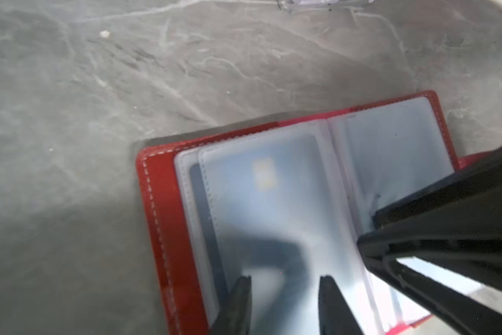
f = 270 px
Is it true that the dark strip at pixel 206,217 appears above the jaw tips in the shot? Yep.
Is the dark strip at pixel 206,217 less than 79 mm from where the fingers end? Yep.
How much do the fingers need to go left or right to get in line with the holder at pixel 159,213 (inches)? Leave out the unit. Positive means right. -1.9
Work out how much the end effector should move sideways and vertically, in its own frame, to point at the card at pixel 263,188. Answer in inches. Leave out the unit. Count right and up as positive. -0.4, 0.8
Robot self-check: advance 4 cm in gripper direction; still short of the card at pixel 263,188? Nope.
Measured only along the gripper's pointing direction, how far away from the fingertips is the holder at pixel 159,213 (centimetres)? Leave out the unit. 1.7
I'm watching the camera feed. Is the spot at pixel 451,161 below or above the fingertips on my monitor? Above.
